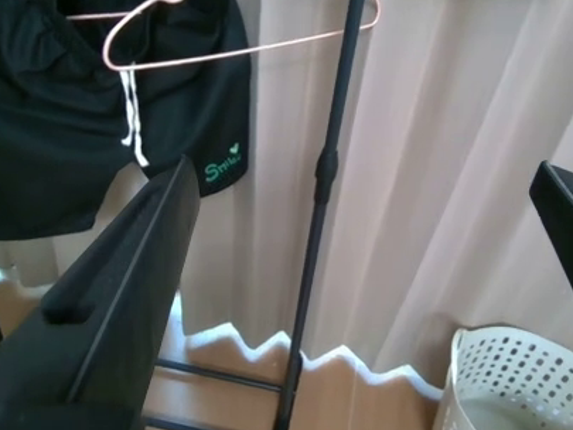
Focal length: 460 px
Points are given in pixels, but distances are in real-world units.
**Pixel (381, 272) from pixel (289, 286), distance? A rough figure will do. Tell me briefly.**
Close to 27 centimeters.

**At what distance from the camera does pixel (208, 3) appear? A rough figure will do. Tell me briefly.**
Approximately 72 centimeters.

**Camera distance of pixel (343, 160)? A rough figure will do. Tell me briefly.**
Somewhere near 89 centimeters.

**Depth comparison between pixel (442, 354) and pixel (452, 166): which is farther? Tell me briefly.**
My answer is pixel (442, 354).

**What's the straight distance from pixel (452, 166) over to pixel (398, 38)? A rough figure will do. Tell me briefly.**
Somewhere around 28 centimeters.

